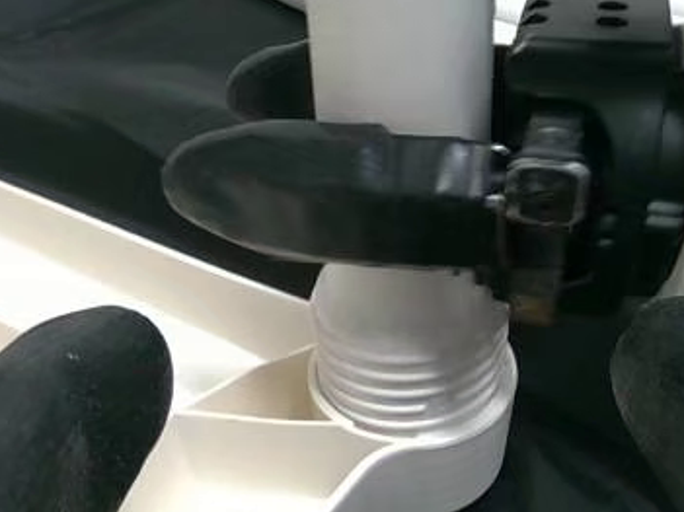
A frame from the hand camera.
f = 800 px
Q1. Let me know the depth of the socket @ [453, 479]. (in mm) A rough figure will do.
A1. approximately 173 millimeters

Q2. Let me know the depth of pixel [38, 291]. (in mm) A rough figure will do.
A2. approximately 247 millimeters

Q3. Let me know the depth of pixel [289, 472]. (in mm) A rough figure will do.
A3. approximately 174 millimeters

